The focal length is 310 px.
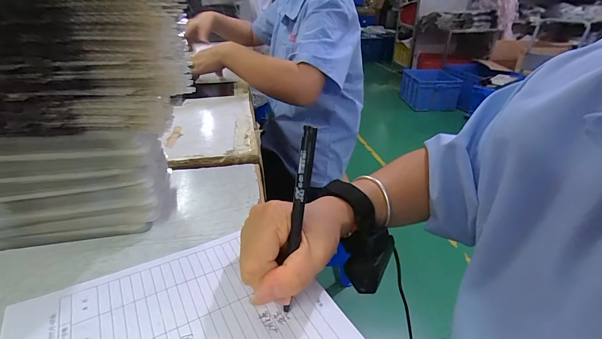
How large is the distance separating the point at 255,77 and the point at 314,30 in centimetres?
17.1

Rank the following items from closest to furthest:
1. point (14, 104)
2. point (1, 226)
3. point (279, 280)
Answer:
point (279, 280), point (14, 104), point (1, 226)

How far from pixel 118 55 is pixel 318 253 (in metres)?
0.205

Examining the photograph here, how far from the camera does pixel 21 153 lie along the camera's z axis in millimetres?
263

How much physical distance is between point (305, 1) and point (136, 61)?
0.631 metres

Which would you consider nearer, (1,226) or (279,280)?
(279,280)

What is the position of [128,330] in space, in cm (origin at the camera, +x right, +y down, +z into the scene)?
(-11.9, 11.1, 21.7)

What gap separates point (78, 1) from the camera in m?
0.204

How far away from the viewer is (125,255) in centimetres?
28.6

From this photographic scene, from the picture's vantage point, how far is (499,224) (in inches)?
8.74

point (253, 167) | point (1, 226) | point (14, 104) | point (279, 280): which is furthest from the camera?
point (253, 167)

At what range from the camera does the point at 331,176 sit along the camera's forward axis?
989 millimetres

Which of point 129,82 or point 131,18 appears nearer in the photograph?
point 131,18

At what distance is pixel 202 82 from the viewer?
815mm

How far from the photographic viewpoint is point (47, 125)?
24.6 centimetres

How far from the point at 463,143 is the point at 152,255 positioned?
0.998 ft

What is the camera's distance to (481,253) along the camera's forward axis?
0.232m

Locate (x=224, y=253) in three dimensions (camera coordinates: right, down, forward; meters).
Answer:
(-0.069, 0.075, 0.284)

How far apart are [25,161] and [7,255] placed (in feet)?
0.312

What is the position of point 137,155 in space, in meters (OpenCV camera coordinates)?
(-0.148, -0.012, 0.285)

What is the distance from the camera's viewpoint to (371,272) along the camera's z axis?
0.932 ft

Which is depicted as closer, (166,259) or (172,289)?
(172,289)

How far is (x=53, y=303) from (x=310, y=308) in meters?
0.189
